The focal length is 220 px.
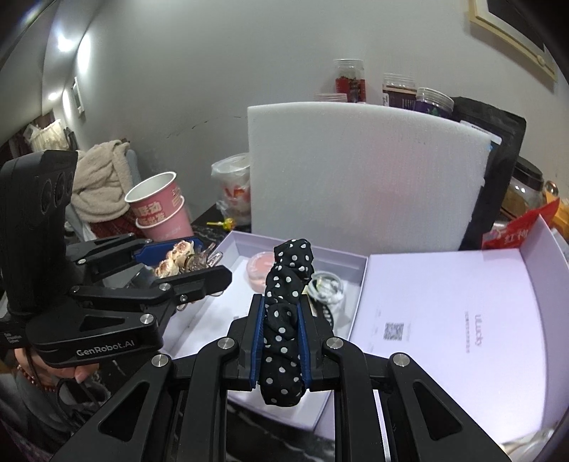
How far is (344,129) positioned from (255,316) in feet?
0.752

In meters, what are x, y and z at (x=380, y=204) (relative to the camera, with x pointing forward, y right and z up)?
(0.246, 0.122, 0.047)

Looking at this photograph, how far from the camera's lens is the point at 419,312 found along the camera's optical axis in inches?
6.95

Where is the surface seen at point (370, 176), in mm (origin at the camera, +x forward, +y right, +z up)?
(237, 107, 79)

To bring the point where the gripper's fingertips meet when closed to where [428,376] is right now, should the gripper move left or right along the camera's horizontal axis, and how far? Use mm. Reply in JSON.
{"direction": "right", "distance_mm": 49}

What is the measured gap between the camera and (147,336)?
3.24 inches

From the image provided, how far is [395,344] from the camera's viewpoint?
16.5cm

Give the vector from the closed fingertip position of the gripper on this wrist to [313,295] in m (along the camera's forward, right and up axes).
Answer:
(0.137, 0.040, -0.029)

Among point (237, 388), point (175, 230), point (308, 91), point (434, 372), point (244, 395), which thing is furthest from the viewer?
point (308, 91)

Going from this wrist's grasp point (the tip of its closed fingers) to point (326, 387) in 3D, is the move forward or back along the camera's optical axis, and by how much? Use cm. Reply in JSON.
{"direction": "back", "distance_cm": 6.4}

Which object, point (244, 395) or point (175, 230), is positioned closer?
point (244, 395)

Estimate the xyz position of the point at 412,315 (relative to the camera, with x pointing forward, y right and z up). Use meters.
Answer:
(0.179, 0.130, -0.071)

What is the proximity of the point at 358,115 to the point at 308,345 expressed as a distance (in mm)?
236

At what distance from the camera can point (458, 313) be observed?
0.496 ft

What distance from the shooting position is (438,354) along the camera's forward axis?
135 millimetres

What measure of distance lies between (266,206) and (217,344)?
1.034ft

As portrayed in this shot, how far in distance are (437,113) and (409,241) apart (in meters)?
0.180

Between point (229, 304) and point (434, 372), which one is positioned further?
point (229, 304)

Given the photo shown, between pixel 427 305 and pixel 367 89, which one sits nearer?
pixel 427 305

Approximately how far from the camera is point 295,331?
0.321 ft

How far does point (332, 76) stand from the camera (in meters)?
0.350

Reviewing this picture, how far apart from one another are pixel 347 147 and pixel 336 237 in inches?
5.14

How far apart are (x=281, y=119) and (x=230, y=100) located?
13.77 inches

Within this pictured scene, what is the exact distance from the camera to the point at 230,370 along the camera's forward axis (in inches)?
2.64

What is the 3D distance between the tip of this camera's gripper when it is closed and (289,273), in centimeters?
2.2

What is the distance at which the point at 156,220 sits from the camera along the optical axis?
272 mm

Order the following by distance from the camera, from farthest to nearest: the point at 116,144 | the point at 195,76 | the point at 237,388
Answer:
the point at 116,144, the point at 195,76, the point at 237,388
